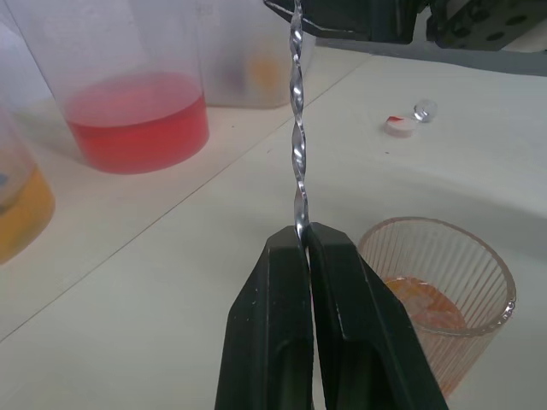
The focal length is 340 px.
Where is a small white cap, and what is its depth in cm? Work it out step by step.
Pixel: (399, 127)
Opposite edges: (385, 126), (415, 126)
Span in pixels = 415 - 385 = 30 px
Actual span ≈ 3.7 cm
Depth = focal length · actual span / span in pixels = 340 · 3.7 / 30 = 41.9 cm
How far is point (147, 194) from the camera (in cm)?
37.5
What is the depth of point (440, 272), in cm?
19.6
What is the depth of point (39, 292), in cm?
27.9
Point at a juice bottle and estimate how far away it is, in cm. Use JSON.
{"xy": [27, 202], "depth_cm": 30.3}
